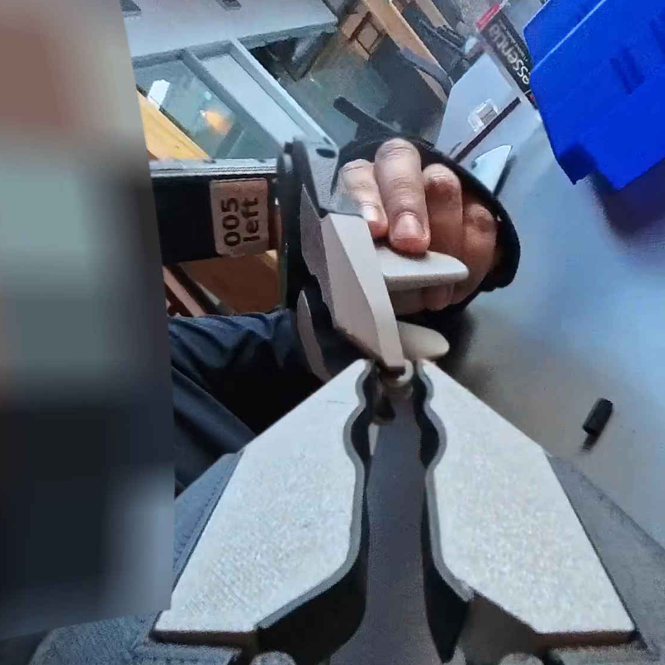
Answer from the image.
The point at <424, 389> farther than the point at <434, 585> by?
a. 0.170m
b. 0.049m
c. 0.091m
b
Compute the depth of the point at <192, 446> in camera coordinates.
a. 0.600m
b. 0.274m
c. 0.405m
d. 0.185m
c
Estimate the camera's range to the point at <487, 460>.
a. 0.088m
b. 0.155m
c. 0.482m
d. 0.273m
a
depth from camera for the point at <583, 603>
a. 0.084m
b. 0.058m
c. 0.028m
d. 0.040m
b
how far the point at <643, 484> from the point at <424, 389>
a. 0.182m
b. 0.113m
b
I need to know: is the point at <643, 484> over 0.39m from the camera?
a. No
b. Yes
a
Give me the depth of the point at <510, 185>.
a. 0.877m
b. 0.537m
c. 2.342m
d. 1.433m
b
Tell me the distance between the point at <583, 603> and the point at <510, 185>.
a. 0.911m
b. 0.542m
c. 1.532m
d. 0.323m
b
